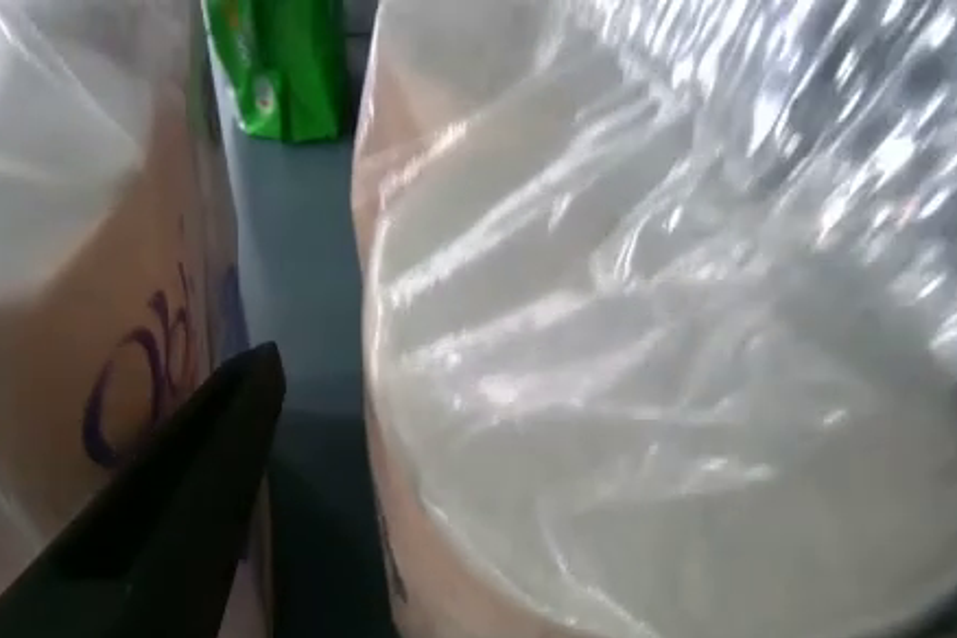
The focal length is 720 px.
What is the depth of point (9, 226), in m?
0.08
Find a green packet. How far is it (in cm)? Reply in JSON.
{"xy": [278, 36], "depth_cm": 40.3}
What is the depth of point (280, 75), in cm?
41.9
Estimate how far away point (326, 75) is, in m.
0.42
